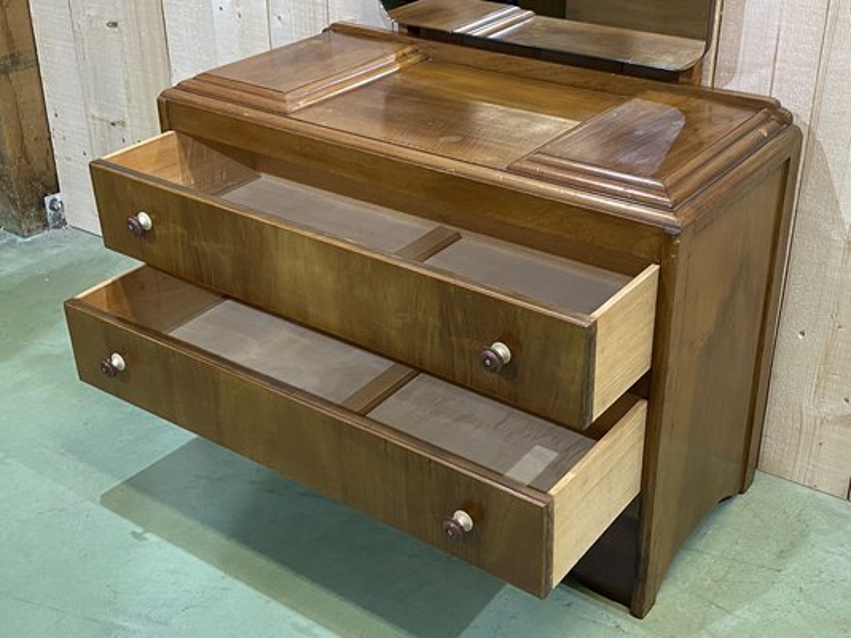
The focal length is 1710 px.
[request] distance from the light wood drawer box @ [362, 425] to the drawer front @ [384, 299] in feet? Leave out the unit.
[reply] 0.7
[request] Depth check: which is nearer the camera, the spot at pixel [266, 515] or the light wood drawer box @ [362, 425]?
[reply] light wood drawer box @ [362, 425]
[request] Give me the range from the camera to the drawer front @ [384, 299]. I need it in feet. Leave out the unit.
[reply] 9.1
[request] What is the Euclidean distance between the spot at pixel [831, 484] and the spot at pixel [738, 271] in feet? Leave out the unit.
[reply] 2.0
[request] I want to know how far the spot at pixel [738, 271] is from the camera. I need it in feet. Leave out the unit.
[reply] 9.7
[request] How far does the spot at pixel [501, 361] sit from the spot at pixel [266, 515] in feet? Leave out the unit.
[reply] 2.8
